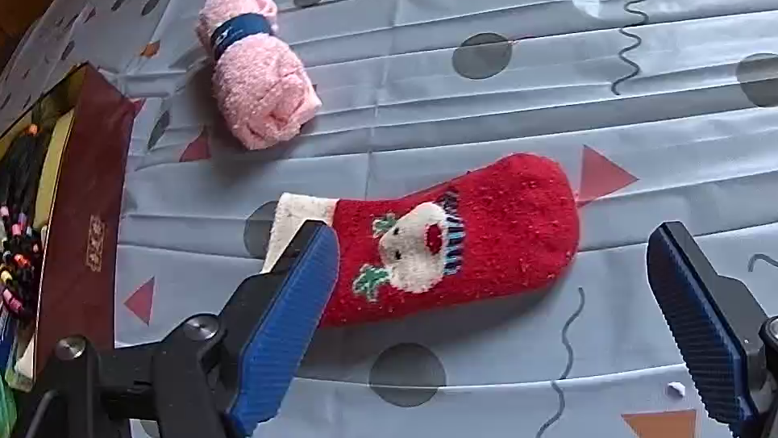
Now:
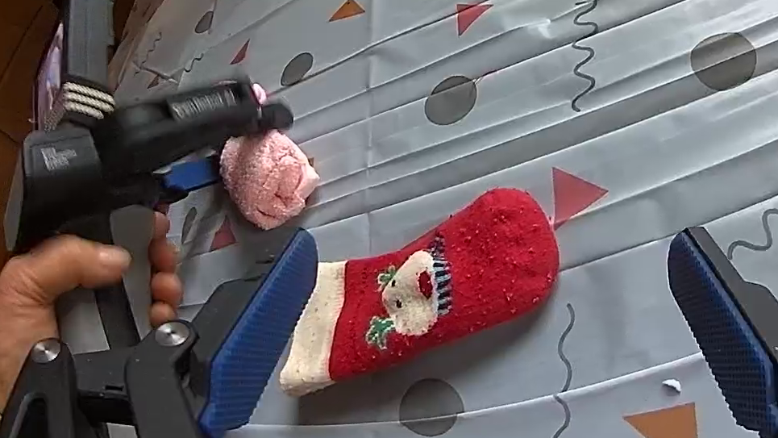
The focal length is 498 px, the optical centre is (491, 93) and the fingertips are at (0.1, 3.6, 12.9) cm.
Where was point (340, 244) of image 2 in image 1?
[331, 181]
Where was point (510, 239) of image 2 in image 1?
[536, 207]
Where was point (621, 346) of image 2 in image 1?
[628, 340]
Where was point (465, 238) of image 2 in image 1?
[485, 197]
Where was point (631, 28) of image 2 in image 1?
[681, 28]
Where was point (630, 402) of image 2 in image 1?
[631, 400]
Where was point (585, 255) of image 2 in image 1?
[608, 239]
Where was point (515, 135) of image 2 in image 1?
[547, 104]
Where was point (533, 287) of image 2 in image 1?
[550, 262]
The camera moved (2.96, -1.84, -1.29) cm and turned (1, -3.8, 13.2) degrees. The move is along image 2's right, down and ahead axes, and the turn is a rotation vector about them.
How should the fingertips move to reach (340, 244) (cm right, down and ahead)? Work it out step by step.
In image 1: (331, 181)
Lens distortion: too large to triangulate
Estimated depth ≈ 23.9 cm
Right of the camera ≈ -7.8 cm
Down from the camera ≈ 7.8 cm
From the fingertips = (right, down, depth) - fingertips = (-7.8, 7.8, 23.9) - (0.1, 3.6, 12.9) = (-7.9, 4.2, 11.0) cm
Between the fingers? no
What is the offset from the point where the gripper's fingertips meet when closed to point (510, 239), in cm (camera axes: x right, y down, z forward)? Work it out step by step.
In image 1: (536, 207)
Lens distortion: small
Corrected for the turn = (536, 207) rotated by (-1, 3.8, -13.2) degrees = (596, 200)
Parallax in x = 596 - 510 = 86 px
Pixels from centre = 596 - 491 = 105 px
Depth = (focal length · move right - pixels from centre · move ahead) / parallax = (498 · 2.96 - 105 · (-1.29)) / 86 = (1474.08 - (-135.45)) / 86 = 1609.53 / 86 = 18.7 cm
Right of the camera ≈ 0.8 cm
Down from the camera ≈ 5.6 cm
From the fingertips = (right, down, depth) - fingertips = (0.8, 5.6, 18.7) - (0.1, 3.6, 12.9) = (0.7, 2.0, 5.8) cm
Between the fingers? no
